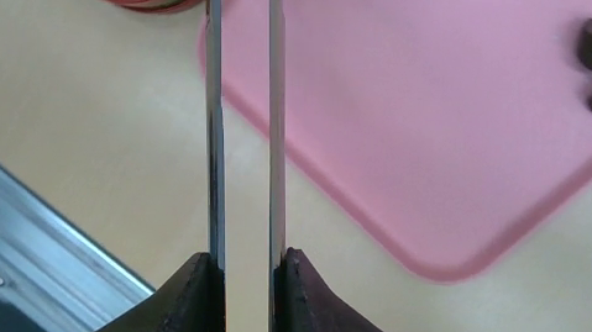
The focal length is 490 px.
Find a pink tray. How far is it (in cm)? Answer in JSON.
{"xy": [439, 115], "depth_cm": 27.4}
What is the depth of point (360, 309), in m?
0.316
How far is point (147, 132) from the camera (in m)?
0.323
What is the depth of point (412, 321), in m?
0.309
